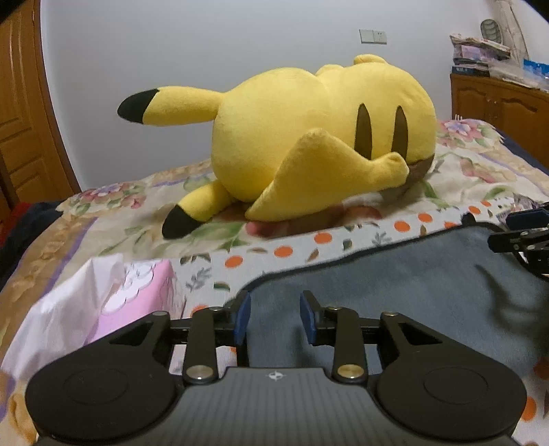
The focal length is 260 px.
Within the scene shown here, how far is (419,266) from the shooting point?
0.700ft

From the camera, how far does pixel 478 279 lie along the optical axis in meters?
0.178

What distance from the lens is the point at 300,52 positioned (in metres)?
1.093

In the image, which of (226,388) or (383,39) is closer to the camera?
(226,388)

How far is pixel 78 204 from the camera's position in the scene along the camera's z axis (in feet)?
1.702

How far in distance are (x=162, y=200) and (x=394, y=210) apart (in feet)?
1.515

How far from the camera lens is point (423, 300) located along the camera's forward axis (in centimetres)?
17.8

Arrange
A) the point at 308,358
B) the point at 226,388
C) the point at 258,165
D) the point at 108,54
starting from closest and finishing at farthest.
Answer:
the point at 226,388
the point at 308,358
the point at 258,165
the point at 108,54

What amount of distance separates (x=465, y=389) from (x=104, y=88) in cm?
168.4

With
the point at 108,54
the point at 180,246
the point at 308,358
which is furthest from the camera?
the point at 108,54

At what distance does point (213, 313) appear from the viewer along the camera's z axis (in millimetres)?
99

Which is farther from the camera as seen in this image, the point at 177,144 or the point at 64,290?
the point at 177,144

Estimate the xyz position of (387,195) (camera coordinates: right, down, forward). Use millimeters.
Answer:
(184, -71, 393)

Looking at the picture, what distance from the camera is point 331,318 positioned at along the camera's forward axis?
102mm

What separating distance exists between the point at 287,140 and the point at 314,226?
0.400 ft

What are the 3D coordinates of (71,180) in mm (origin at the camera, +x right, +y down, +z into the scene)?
(-1301, -365, 1197)

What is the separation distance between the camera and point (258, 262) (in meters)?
0.274

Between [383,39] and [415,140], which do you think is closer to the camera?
[415,140]

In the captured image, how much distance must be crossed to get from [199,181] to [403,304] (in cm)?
51.1

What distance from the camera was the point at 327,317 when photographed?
0.103 metres

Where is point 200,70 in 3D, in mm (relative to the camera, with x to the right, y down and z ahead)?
(-402, -881, 1088)

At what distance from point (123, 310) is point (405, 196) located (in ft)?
1.404

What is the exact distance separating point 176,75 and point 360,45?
102.8 centimetres
